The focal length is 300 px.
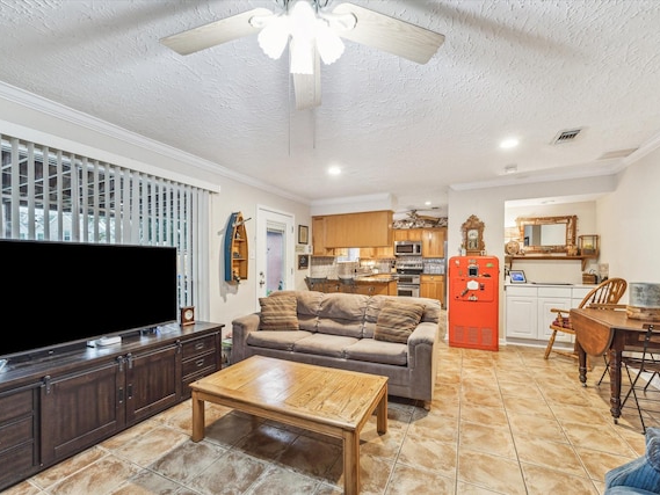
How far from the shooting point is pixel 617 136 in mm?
2886

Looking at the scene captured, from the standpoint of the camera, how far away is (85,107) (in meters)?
2.24

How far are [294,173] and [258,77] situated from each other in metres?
2.14

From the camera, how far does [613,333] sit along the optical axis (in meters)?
2.31

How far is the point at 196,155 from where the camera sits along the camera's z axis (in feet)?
10.9

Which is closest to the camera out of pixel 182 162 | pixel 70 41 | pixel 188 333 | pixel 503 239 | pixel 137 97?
pixel 70 41

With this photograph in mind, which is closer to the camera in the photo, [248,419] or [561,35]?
[561,35]

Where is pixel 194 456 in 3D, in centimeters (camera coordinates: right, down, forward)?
(-90, 137, 193)

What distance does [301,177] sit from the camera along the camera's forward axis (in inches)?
168

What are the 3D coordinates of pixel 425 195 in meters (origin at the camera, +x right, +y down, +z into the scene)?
(1.74, -0.96, 5.52)

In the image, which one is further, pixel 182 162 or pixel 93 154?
pixel 182 162

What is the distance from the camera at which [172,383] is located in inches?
100

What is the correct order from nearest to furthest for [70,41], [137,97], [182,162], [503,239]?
[70,41]
[137,97]
[182,162]
[503,239]

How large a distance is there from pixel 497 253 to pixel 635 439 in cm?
276

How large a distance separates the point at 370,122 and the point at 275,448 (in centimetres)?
261

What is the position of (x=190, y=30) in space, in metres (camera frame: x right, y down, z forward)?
(-0.57, -0.88, 1.19)

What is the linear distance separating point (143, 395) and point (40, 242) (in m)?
1.34

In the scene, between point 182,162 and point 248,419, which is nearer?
point 248,419

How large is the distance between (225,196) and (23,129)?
2.01 meters

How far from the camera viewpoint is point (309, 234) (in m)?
6.00

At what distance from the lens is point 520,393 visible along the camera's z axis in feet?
9.53

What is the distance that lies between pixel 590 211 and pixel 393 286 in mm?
3231

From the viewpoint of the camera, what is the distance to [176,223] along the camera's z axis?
317 cm
